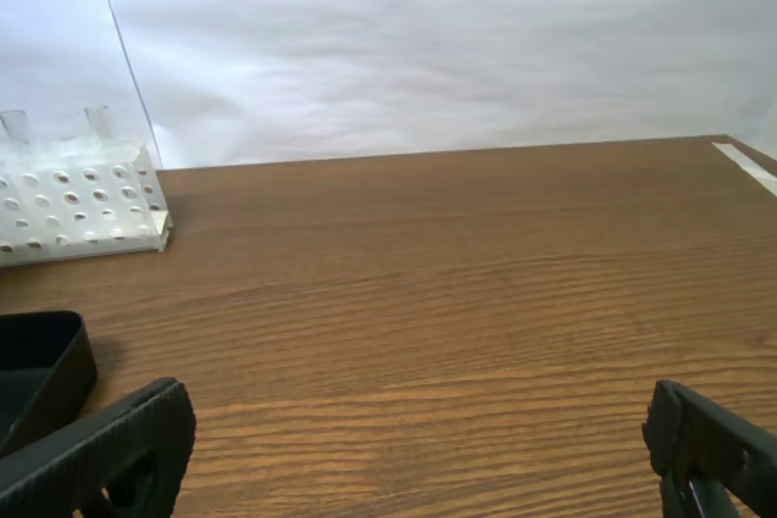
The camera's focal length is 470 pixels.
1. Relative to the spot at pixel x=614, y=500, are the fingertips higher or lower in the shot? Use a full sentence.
In the shot, the fingertips appear higher than the spot at pixel x=614, y=500.
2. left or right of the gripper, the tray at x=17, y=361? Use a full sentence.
To line up with the tray at x=17, y=361, the gripper must shift left.
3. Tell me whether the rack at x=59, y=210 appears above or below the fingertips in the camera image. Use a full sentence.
The rack at x=59, y=210 appears above the fingertips in the camera image.
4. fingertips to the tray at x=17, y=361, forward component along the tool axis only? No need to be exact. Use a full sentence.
Measured along the approach axis, the fingertips are short of the tray at x=17, y=361 by 13 centimetres.
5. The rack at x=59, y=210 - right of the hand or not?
No.
